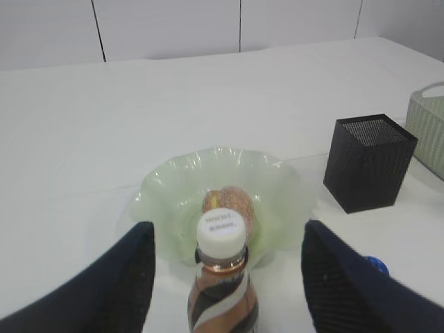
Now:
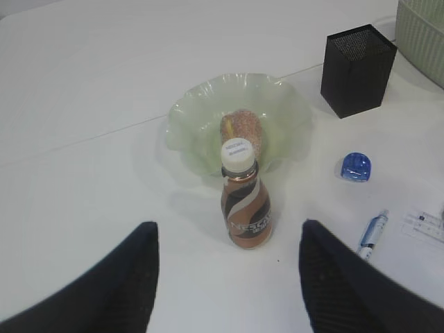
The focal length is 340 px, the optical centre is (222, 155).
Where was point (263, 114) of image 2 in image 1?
[257, 197]
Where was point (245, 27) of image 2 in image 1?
[245, 110]
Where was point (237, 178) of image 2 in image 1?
[216, 267]
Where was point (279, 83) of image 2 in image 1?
[278, 165]
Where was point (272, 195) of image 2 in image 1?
[260, 303]
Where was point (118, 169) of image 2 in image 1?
[67, 242]
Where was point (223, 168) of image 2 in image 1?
[197, 250]
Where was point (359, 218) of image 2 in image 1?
out of view
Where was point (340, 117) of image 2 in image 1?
[347, 212]
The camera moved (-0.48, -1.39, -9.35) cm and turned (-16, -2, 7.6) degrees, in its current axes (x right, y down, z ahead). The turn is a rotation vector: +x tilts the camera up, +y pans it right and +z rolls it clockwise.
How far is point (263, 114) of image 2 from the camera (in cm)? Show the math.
Match in image 1: (257, 197)
Lens distortion: small
With the camera's turn undone = (257, 197) rotated by (16, 2, -7.6) degrees = (268, 96)
Parallax in y = 96 - 114 = -18 px
Pixels from centre = 96 - 155 = -59 px
Depth = (focal length * move down - pixels from centre * move ahead) / parallax = (340 * (-1.39) - (-59) * (-9.35)) / (-18) = (-472.6 - 551.65) / (-18) = -1024.25 / (-18) = 56.9 cm
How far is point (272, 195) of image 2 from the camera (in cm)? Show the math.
Match in image 1: (260, 303)
Lens distortion: small
With the camera's turn undone = (260, 303) rotated by (16, 2, -7.6) degrees = (281, 194)
Parallax in x = 281 - 272 = 9 px, too small to triangulate
Estimated depth ~ 47.2 cm
